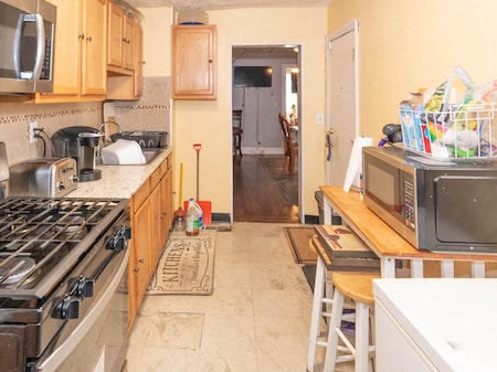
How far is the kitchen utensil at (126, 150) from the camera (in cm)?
305.5
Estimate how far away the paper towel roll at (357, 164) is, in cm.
219.9
